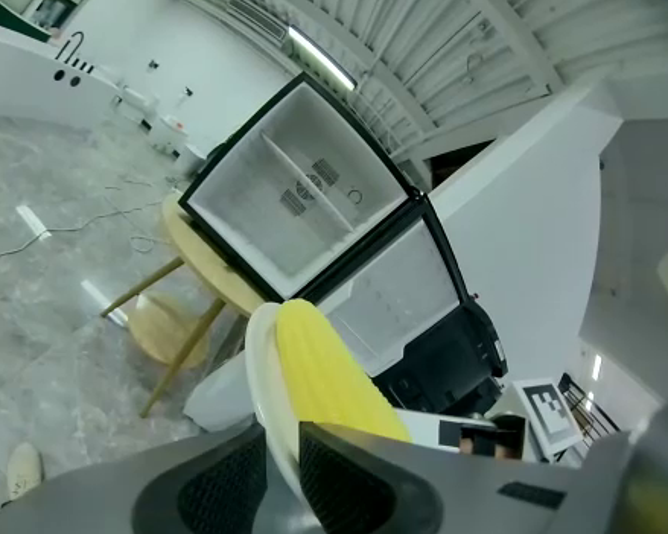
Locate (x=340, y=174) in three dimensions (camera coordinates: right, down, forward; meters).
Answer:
(0.026, -0.304, 0.762)

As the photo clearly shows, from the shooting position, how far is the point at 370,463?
60mm

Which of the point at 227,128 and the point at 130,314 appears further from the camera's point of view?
the point at 227,128

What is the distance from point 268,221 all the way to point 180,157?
11.088 feet

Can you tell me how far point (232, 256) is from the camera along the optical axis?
569mm

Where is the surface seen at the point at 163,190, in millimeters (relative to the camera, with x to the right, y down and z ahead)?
(-1836, -951, 2130)

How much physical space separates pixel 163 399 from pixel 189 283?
89.4 cm

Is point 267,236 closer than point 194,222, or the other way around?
point 194,222

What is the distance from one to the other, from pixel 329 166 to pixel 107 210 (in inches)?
62.75

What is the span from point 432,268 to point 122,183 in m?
2.411

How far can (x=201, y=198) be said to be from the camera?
21.85 inches

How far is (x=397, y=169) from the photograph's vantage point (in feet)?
1.913

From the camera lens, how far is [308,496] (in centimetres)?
7.9

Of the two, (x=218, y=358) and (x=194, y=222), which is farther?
(x=218, y=358)

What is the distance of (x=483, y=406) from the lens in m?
1.331

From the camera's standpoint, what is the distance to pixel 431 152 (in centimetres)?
284.1

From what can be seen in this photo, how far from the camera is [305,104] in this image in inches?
22.16

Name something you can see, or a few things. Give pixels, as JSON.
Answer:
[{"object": "plate", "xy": [264, 367]}, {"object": "corn", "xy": [332, 376]}]
